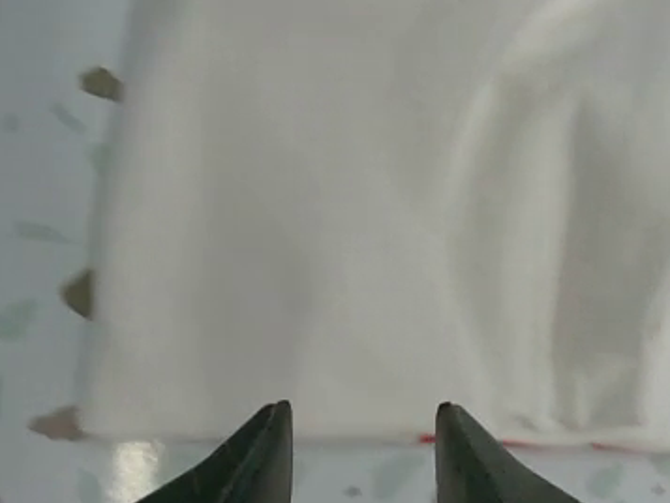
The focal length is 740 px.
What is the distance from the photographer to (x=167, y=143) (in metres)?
0.229

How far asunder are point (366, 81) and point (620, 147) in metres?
0.105

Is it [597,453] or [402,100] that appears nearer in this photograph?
[402,100]

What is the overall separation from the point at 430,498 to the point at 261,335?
0.092 m

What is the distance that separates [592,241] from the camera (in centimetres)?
28.1

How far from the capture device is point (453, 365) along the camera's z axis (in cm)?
26.6

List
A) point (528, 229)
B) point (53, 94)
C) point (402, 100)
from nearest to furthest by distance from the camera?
point (53, 94)
point (402, 100)
point (528, 229)

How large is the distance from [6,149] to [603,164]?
20.5 cm

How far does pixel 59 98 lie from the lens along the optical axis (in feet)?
0.716

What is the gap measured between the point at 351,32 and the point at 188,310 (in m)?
0.103

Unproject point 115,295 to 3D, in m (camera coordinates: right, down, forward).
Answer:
(-0.066, 0.014, 0.227)

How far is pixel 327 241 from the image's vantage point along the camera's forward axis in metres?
0.247

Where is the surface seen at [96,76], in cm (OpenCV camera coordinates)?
(-6.8, -5.0, 22.1)

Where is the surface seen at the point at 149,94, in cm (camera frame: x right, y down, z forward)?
(-5.4, -4.5, 22.6)

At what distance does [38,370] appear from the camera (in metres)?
0.221

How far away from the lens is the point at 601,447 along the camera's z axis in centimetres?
29.2

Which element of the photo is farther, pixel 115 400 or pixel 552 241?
pixel 552 241

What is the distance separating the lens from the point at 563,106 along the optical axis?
272 mm

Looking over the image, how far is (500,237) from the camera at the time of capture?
0.268 meters

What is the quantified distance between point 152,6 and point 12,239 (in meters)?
0.079

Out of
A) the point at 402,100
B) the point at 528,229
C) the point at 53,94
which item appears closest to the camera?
the point at 53,94

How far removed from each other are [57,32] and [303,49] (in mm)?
72
